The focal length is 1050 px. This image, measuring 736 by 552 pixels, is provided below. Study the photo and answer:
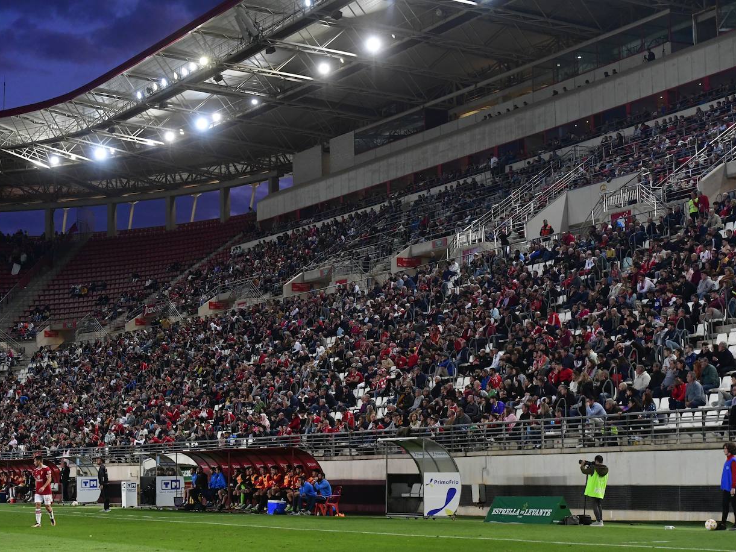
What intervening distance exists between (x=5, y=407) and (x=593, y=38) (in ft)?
111

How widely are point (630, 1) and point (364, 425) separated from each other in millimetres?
24292

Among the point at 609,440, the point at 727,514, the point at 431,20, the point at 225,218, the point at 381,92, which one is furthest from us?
the point at 225,218

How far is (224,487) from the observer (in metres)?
30.0

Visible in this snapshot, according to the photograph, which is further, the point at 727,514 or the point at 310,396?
the point at 310,396

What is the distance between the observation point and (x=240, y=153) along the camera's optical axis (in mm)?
66298

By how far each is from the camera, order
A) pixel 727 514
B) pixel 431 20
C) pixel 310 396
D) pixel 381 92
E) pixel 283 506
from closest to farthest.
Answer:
pixel 727 514, pixel 283 506, pixel 310 396, pixel 431 20, pixel 381 92

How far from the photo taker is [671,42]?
44.6 m

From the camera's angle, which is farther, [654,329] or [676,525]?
[654,329]

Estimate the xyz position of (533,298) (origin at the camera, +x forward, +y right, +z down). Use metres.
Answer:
(29.02, 4.55, 0.62)

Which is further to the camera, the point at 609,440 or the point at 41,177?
the point at 41,177

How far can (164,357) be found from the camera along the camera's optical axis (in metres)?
47.7

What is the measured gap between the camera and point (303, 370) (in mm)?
35886

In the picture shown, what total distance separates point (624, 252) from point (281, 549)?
652 inches

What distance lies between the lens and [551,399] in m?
23.1

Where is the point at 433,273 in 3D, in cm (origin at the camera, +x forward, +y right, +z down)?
(3703, 231, -7)

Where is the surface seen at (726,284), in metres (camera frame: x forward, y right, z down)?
(22.77, 7.74, 0.18)

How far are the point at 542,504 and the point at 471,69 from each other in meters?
35.0

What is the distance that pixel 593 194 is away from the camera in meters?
36.4

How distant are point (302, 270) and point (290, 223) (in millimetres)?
11027

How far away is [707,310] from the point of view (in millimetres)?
22731

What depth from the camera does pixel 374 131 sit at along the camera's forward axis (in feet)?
194

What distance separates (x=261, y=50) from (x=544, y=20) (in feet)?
40.0
